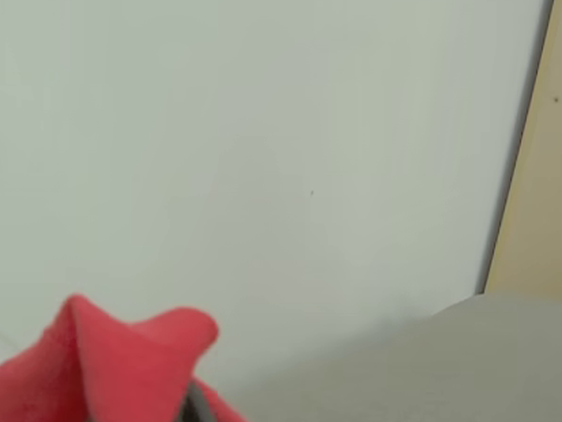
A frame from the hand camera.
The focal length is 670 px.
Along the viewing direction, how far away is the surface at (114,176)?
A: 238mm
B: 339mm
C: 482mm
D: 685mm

D: 685mm

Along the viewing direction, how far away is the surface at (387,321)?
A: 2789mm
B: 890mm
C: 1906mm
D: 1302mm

D: 1302mm

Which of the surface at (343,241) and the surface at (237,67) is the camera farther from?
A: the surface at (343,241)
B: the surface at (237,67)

A: the surface at (343,241)

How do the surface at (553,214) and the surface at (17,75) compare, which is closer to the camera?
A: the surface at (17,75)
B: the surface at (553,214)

A: the surface at (17,75)

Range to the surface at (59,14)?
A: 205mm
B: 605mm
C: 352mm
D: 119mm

B: 605mm

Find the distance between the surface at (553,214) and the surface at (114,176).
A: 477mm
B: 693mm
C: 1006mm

C: 1006mm

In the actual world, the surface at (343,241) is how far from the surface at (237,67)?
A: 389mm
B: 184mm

A: 389mm

